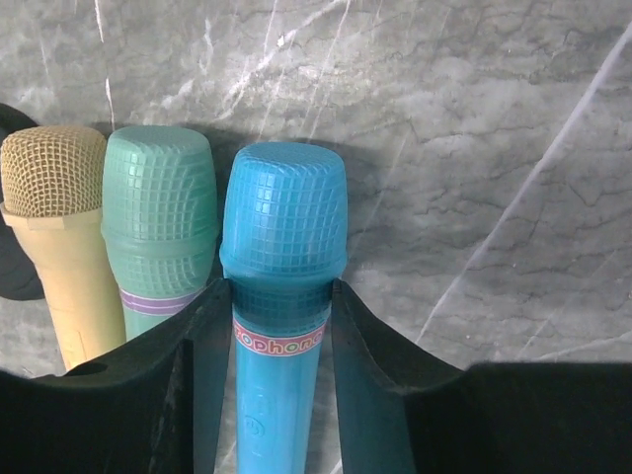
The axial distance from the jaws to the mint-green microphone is 2.6 cm.
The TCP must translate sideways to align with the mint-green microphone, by 4.2 cm to the left.
